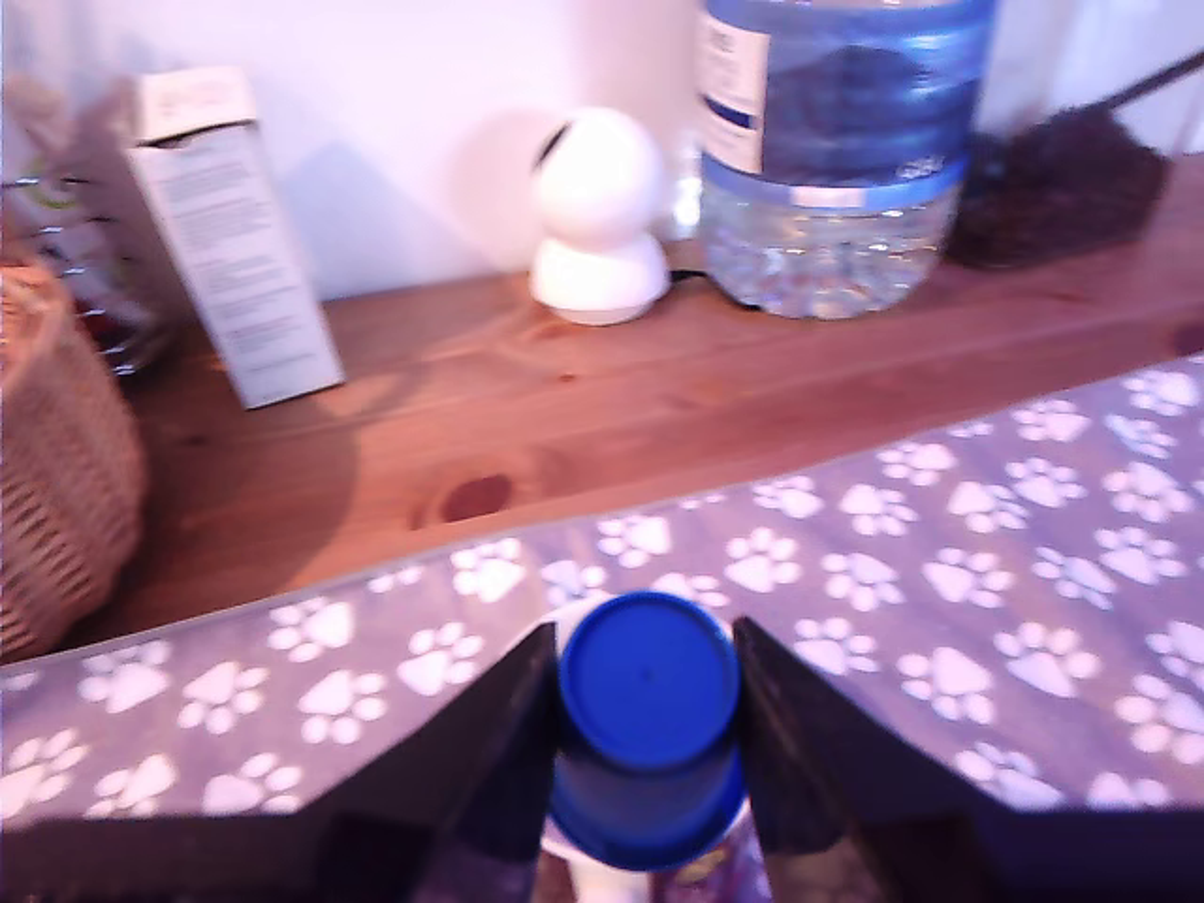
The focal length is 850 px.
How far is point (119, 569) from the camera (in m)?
0.356
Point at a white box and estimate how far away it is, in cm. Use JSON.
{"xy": [194, 151], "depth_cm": 36.1}
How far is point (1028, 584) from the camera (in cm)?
34.5
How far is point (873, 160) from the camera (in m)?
0.431
